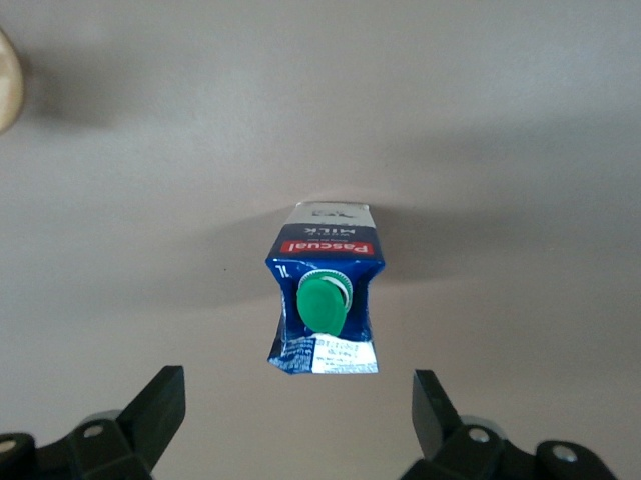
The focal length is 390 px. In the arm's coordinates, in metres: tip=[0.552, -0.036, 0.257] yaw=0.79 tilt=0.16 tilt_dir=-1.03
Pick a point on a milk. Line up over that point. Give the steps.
Milk: pixel (325, 305)
Going straight down, the gripper lands at: (309, 328)
Error right in the picture ~ 0.009 m
Error up in the picture ~ 0.018 m
Picture right, in the arm's axes = (cos(yaw), sin(yaw)) = (cos(0.79), sin(0.79)) = (0.704, 0.710)
Picture up, in the arm's axes = (-sin(yaw), cos(yaw)) = (-0.710, 0.704)
Move = error right * picture right + error up * picture up = 0.009 * (0.704, 0.710) + 0.018 * (-0.710, 0.704) = (-0.006, 0.019) m
New position = tip + move = (0.552, -0.036) + (-0.006, 0.019) = (0.546, -0.017) m
Distance to move = sqrt((-0.006)**2 + 0.019**2) = 0.01992 m
Lined up to begin with (within 0.02 m)? 0.01992 < 0.02, so yes
